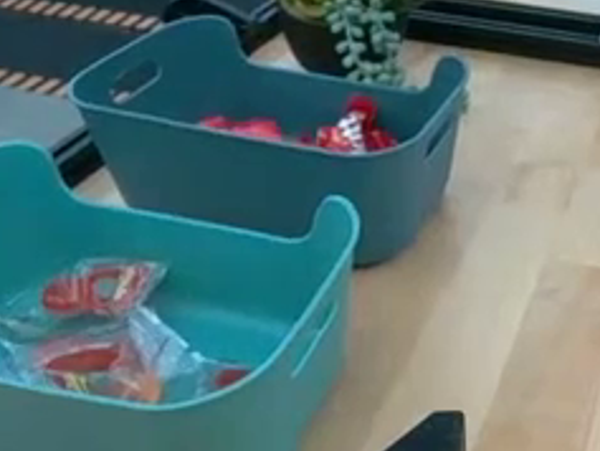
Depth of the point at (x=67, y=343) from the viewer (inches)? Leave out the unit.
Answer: 16.1
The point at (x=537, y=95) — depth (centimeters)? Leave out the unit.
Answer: 63.4
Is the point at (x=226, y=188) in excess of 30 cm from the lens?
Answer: yes
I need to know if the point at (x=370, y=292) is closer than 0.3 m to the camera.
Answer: no
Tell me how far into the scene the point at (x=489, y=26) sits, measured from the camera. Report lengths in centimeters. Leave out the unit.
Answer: 71.0
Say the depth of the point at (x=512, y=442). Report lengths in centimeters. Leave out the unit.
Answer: 34.8
